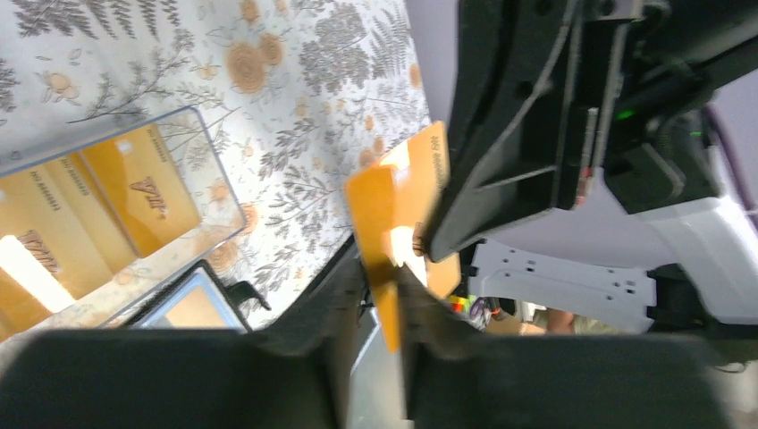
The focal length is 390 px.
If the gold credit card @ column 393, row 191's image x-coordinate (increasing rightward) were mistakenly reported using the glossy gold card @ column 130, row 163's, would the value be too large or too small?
too small
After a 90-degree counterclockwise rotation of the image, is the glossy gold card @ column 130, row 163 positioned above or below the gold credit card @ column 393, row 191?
below
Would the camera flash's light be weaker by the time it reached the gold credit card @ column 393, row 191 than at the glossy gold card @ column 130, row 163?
no
